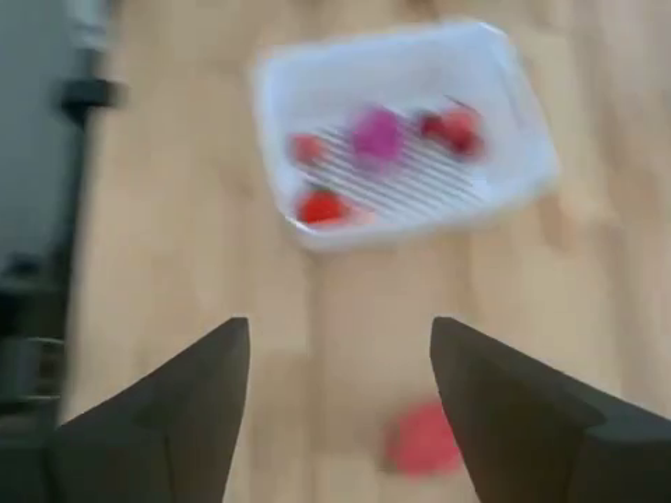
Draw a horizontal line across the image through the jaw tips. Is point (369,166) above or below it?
above
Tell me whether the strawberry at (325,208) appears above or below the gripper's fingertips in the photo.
above
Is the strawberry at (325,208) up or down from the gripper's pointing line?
down
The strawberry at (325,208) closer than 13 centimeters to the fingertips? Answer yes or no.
no
